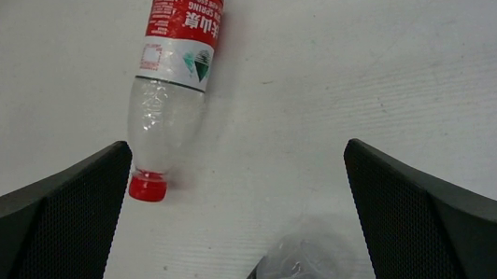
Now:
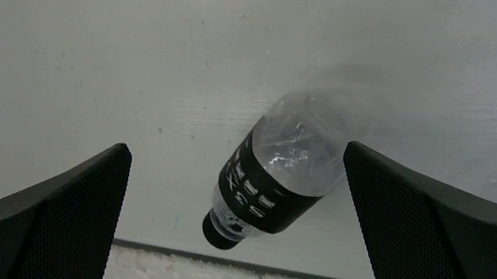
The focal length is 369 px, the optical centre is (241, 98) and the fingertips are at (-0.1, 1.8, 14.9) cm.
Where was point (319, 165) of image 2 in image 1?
out of view
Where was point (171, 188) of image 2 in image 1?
out of view
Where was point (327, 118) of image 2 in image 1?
[319, 259]
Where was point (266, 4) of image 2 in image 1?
[267, 160]
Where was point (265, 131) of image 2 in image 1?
[267, 269]
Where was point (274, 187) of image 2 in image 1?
out of view
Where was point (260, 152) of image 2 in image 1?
out of view
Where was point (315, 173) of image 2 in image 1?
out of view
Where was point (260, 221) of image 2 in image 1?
out of view
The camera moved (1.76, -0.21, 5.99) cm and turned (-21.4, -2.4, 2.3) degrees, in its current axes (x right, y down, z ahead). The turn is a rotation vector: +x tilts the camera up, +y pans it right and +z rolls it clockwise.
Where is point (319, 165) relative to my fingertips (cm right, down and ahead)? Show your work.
In image 1: out of view, so can't triangulate
Estimated depth ≈ 20.4 cm
Right of the camera = (x − centre x) × depth / focal length = (319 − 241) × 20.4 / 369 = 4.3 cm
Down from the camera = (y − centre y) × depth / focal length = (165 − 98) × 20.4 / 369 = 3.7 cm
From the fingertips = (right, down, depth) − fingertips = (4.3, 3.7, 20.4) − (-0.1, 1.8, 14.9) = (4.4, 1.9, 5.5) cm
If I closed now, would that point be between the fingertips? no
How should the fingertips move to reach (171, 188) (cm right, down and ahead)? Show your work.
In image 1: out of view, so can't triangulate
Estimated depth ≈ 32.0 cm
Right of the camera = (x − centre x) × depth / focal length = (171 − 241) × 32.0 / 369 = -6.1 cm
Down from the camera = (y − centre y) × depth / focal length = (188 − 98) × 32.0 / 369 = 7.8 cm
From the fingertips = (right, down, depth) − fingertips = (-6.1, 7.8, 32.0) − (-0.1, 1.8, 14.9) = (-6.0, 6.0, 17.1) cm
If I closed now, would that point be between the fingertips? no
